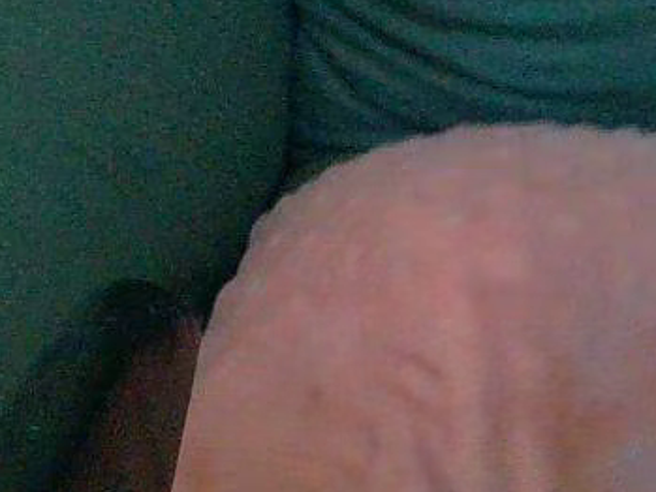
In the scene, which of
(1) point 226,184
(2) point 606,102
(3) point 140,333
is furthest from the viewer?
(2) point 606,102

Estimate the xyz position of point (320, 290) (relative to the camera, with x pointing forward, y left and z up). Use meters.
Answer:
(0.207, 0.002, -0.012)

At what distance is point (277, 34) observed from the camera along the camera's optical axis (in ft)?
1.372

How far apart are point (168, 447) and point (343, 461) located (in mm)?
73

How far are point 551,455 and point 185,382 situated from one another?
8.6 cm

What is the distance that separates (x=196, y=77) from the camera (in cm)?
32.1

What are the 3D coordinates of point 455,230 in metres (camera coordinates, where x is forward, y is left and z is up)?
(0.213, -0.036, 0.004)

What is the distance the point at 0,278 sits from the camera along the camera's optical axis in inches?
7.70

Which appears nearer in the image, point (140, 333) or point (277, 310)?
point (140, 333)

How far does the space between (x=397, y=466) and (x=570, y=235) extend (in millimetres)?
89

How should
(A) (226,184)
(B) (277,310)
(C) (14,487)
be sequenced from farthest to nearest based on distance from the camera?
1. (A) (226,184)
2. (B) (277,310)
3. (C) (14,487)

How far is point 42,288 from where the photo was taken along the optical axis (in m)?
0.205

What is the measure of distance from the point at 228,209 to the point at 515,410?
0.609 ft

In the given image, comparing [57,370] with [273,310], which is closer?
[57,370]

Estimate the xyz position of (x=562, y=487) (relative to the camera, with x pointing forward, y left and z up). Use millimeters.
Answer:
(145, -47, -48)

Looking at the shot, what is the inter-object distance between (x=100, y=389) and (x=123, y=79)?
0.219m

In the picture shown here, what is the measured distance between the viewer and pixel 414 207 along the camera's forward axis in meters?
0.225

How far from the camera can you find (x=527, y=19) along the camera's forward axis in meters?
0.422

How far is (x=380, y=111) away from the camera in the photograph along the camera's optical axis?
456mm

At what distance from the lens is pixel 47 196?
221 mm

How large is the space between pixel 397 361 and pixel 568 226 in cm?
6.8

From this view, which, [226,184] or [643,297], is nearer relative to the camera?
[643,297]

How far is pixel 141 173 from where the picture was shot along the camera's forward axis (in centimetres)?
26.4
